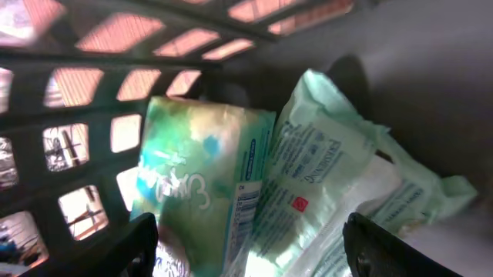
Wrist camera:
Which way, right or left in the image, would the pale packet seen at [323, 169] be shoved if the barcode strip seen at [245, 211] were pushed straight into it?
right
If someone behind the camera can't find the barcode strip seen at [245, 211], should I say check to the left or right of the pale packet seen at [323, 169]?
left
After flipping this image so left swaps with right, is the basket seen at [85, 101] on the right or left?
right
